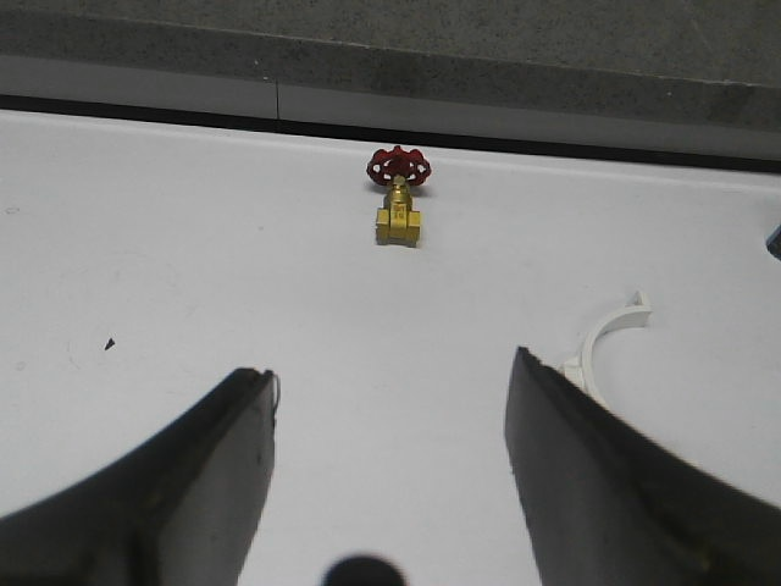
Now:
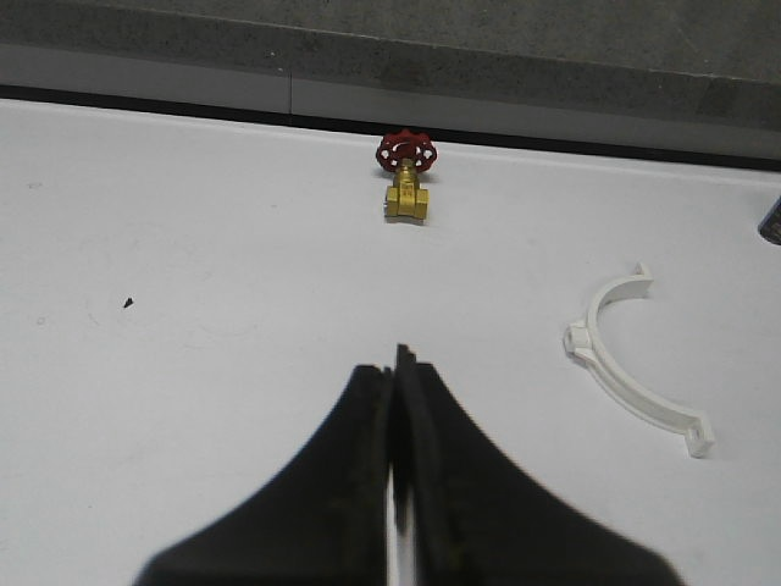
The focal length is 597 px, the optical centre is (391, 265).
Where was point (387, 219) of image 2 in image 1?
[378, 241]
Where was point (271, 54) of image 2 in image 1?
[255, 62]
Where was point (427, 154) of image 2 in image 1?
[421, 168]
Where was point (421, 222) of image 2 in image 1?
[414, 244]
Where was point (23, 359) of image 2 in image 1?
[3, 411]
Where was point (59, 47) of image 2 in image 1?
[32, 56]
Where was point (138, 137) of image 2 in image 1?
[120, 150]
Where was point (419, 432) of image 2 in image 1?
on the gripper
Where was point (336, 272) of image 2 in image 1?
[323, 305]
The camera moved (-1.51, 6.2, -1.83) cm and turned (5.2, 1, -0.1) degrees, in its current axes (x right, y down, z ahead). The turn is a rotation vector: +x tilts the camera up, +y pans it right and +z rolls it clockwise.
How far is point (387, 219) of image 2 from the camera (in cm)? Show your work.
Same point in image 1: (378, 241)
Lens distortion: small
With the camera's turn undone = (378, 241) rotated by (-5.2, -1, 0.1) degrees = (368, 295)
Disparity in y = 295 - 219 = 76 px
Pixels from centre = 295 - 265 = 30 px
Depth = (focal length · move down - pixels from centre · move ahead) / disparity = (597 · 6.2 - 30 · (-1.83)) / 76 = (3701.4 - (-54.9)) / 76 = 3756.3 / 76 = 49.4 cm
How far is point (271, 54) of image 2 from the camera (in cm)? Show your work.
Same point in image 1: (255, 62)
Lens distortion: small
With the camera's turn undone = (255, 62) rotated by (-5.2, -1, 0.1) degrees = (248, 120)
Disparity in y = 120 - 54 = 66 px
Pixels from centre = 120 - 265 = -145 px
Depth = (focal length · move down - pixels from centre · move ahead) / disparity = (597 · 6.2 - (-145) · (-1.83)) / 66 = (3701.4 - 265.35) / 66 = 3436.05 / 66 = 52.1 cm
